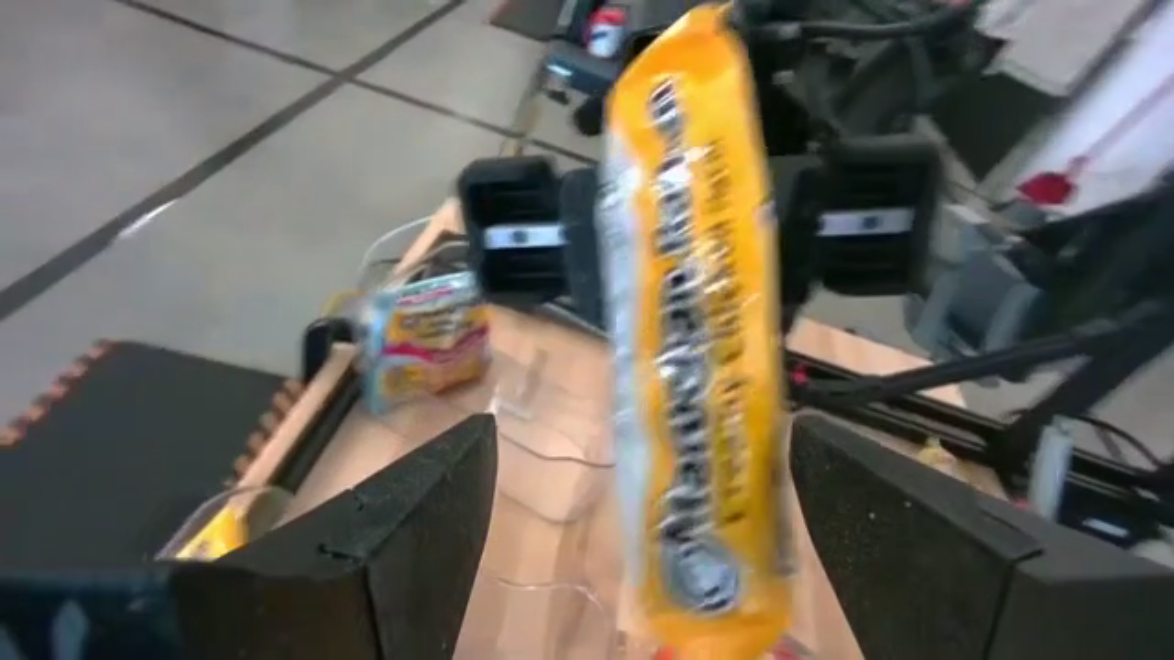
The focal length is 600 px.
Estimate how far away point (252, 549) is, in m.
0.06
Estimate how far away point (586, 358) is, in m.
0.67
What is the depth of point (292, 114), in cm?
249.1
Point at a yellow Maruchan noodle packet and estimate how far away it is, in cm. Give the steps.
Position in the image: (686, 213)
Opposite edges: (612, 341), (779, 328)
Span in pixels = √((779 - 612)² + (341 - 328)²) = 168 px
Real span ≈ 3.5 cm
Distance from the camera = focal length × real span / span in pixels = 600 × 3.5 / 168 = 12.5 cm
